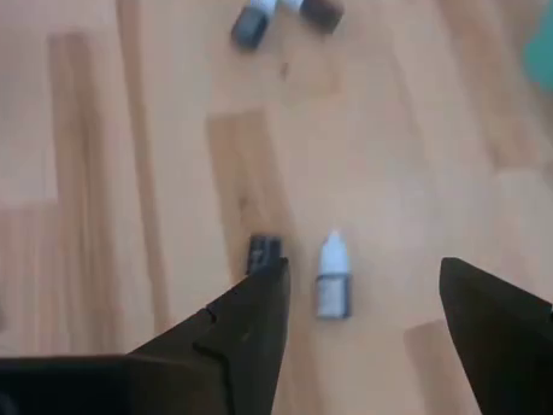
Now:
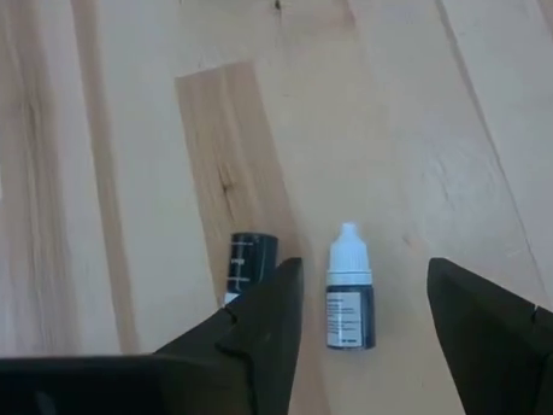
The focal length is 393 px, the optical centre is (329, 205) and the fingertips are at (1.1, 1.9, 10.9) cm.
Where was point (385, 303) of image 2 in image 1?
[360, 286]
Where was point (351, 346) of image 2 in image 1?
[334, 317]
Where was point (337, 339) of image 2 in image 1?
[324, 312]
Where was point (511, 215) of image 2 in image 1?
[445, 231]
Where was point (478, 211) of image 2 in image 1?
[425, 227]
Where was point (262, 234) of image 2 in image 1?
[272, 235]
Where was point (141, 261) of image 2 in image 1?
[173, 252]
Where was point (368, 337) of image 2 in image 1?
[346, 310]
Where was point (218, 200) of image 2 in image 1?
[236, 211]
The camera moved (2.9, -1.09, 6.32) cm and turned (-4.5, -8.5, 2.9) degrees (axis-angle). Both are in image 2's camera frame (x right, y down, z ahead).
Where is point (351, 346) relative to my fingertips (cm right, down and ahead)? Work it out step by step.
Same point in image 1: (334, 317)
Lens distortion: small
Without the rotation = (334, 317) rotated by (4.5, 8.5, -2.9) degrees = (397, 284)
Disparity in y = 284 − 346 = -62 px
Pixels from centre = 284 − 205 = 79 px
Depth = (focal length × move down − pixels from centre × move ahead) ÷ disparity = (393 × (-1.09) − 79 × 6.32) ÷ (-62) = (-428.37 − 499.28) ÷ (-62) = -927.65 ÷ (-62) = 15.0 cm
Right of the camera = (x − centre x) × depth ÷ focal length = (351 − 329) × 15.0 ÷ 393 = 0.8 cm
Down from the camera = (y − centre y) × depth ÷ focal length = (346 − 205) × 15.0 ÷ 393 = 5.4 cm
From the fingertips = (right, down, depth) − fingertips = (0.8, 5.4, 15.0) − (1.1, 1.9, 10.9) = (-0.3, 3.5, 4.1) cm
If I closed now, would that point be between the fingertips? no
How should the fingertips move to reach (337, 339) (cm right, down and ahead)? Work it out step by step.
Same point in image 1: (324, 312)
Lens distortion: small
Without the rotation = (324, 312) rotated by (4.5, 8.5, -2.9) degrees = (387, 279)
Disparity in y = 279 − 339 = -60 px
Pixels from centre = 279 − 205 = 74 px
Depth = (focal length × move down − pixels from centre × move ahead) ÷ disparity = (393 × (-1.09) − 74 × 6.32) ÷ (-60) = (-428.37 − 467.68) ÷ (-60) = -896.05 ÷ (-60) = 14.9 cm
Right of the camera = (x − centre x) × depth ÷ focal length = (337 − 329) × 14.9 ÷ 393 = 0.3 cm
Down from the camera = (y − centre y) × depth ÷ focal length = (339 − 205) × 14.9 ÷ 393 = 5.1 cm
From the fingertips = (right, down, depth) − fingertips = (0.3, 5.1, 14.9) − (1.1, 1.9, 10.9) = (-0.8, 3.2, 4.0) cm
If I closed now, would that point be between the fingertips? no
